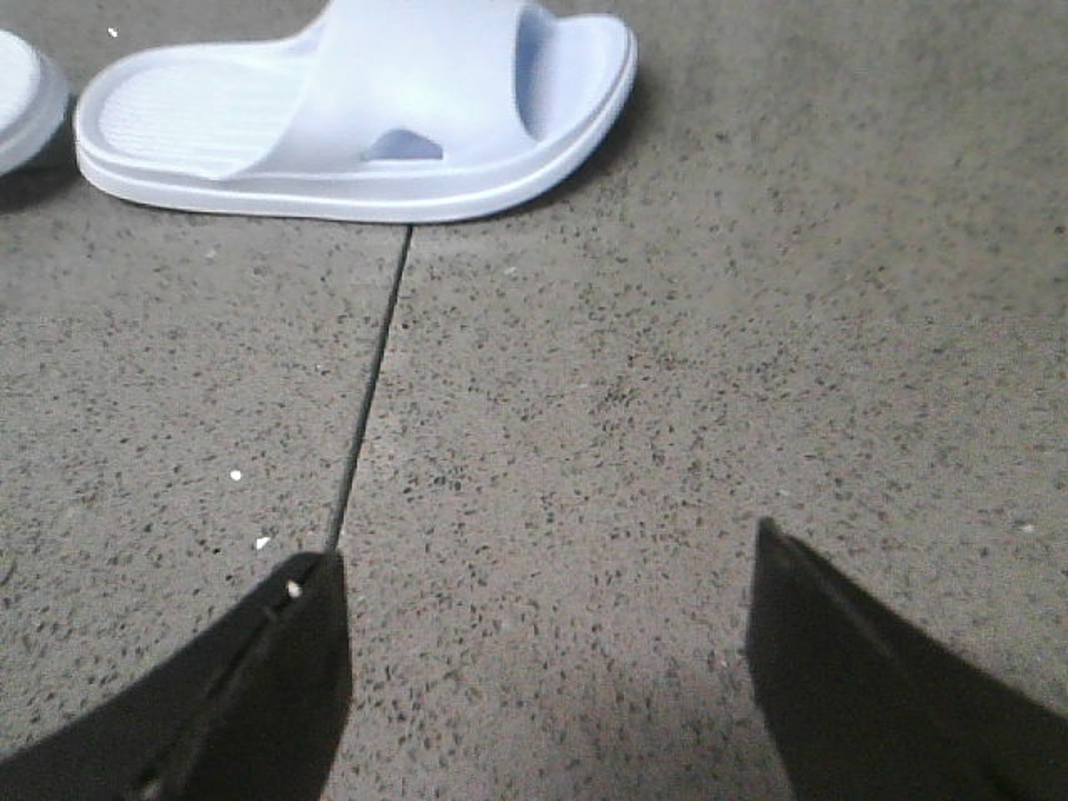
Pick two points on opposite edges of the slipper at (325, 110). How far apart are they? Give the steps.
Physical span ≈ 22.7 cm
Opposite edges: (77, 110), (619, 110)
Apparent span = 619 - 77 = 542 px
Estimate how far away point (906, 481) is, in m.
0.244
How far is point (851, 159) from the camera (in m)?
0.321
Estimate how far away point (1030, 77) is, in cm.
33.7
